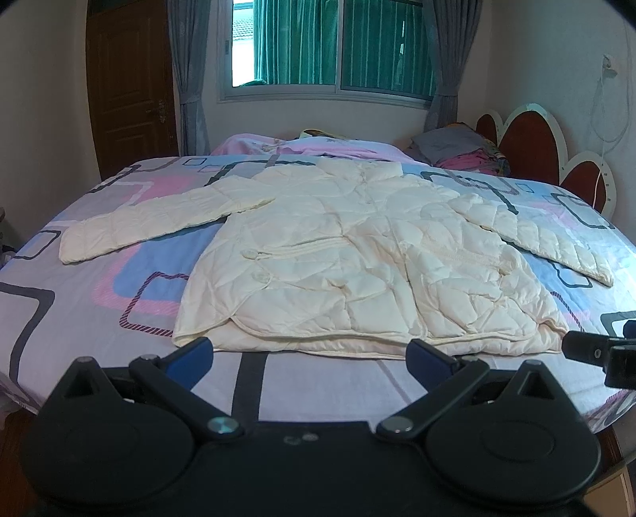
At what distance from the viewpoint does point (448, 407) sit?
0.067 m

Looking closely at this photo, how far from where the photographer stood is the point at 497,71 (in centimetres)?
150.3

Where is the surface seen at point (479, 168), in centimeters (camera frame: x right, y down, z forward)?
(92.3, -57.4, 142.8)

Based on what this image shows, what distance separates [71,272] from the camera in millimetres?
364

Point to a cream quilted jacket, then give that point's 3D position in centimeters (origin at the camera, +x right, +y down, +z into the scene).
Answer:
(358,258), at (5.5, -1.5, 39.2)

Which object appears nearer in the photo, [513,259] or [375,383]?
[375,383]

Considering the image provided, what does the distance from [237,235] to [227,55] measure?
1899 mm

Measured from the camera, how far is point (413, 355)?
0.124 meters

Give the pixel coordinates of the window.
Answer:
[330,43]

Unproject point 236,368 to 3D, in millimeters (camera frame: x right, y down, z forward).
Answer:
(-77, 95, 267)

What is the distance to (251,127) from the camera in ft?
6.139

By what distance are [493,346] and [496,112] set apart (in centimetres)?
206.4

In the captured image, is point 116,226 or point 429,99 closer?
point 116,226

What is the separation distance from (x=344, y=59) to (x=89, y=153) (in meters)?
2.158

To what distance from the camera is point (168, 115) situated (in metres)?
1.714

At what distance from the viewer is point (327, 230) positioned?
45.2 cm

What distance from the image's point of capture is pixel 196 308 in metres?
0.310

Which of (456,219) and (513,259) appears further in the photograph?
(456,219)

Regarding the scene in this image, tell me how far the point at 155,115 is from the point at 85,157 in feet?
2.559

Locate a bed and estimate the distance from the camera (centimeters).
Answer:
(80,286), 34.0 centimeters
